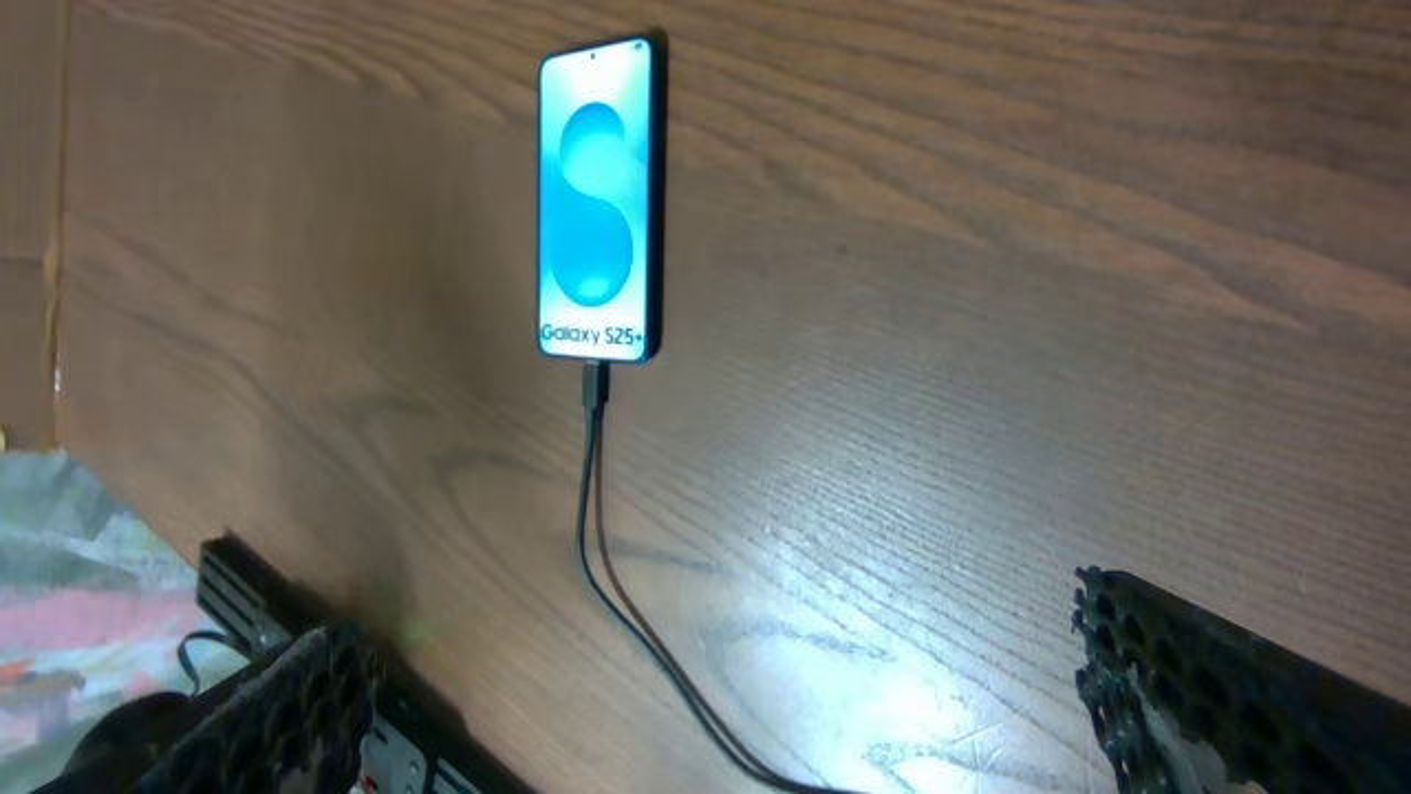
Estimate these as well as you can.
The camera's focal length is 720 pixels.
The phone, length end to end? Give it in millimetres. It measures roughly 155 mm.
